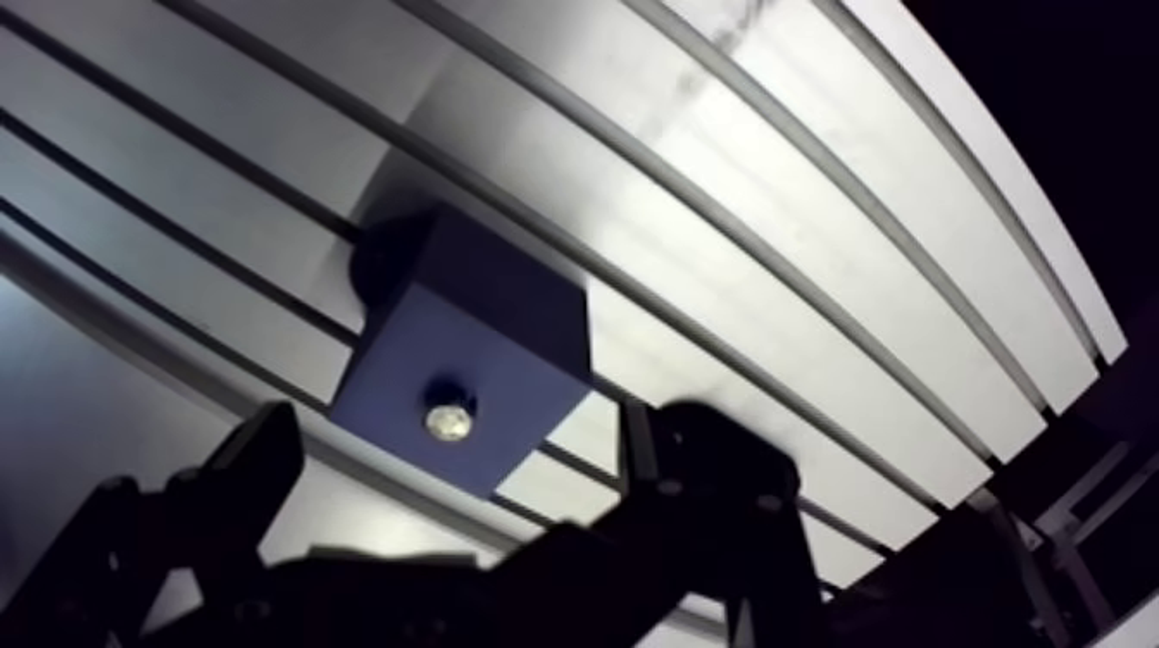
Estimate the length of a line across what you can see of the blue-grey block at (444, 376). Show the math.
Physical size ~ 9.5 cm
Endpoints: (404, 457), (509, 246)
Apparent size = sqrt((509 - 404)**2 + (457 - 246)**2) = 236 px
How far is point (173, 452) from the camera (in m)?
0.331
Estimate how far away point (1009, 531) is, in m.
1.816
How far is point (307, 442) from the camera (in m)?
0.341
